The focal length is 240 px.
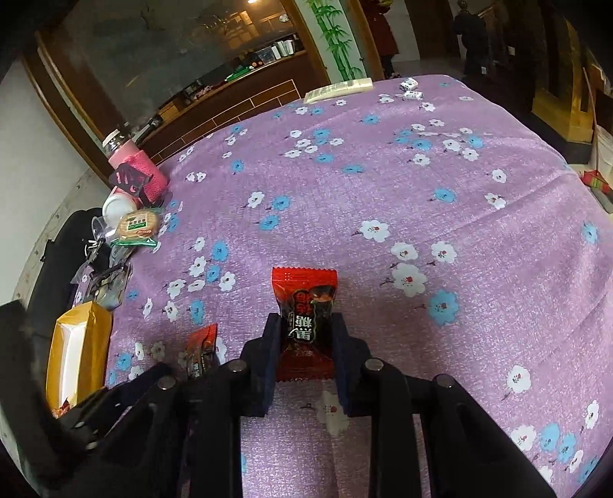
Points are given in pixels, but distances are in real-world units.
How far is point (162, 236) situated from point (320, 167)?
255 mm

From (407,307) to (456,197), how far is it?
0.11 m

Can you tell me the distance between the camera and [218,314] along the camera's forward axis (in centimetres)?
18.6

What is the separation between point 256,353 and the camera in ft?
0.28

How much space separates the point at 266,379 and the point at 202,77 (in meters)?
1.40

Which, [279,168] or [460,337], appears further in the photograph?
[279,168]

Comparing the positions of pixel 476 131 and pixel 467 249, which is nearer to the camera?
pixel 467 249

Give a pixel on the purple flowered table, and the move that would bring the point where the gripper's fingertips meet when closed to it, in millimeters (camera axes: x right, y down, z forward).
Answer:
(441, 182), offset (124, -106, 54)

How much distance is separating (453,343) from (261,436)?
13.4cm

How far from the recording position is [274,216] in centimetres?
23.6

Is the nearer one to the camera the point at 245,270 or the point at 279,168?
the point at 245,270

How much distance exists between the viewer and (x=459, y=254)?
0.14 meters

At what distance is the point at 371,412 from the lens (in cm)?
6.5

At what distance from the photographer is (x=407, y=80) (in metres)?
0.32

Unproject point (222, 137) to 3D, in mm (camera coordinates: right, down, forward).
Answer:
(-177, -258, 436)

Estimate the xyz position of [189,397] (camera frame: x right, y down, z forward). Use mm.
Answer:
(-41, 49, 65)

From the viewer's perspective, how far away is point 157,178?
0.41 m

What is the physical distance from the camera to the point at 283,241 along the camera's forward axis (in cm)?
21.0
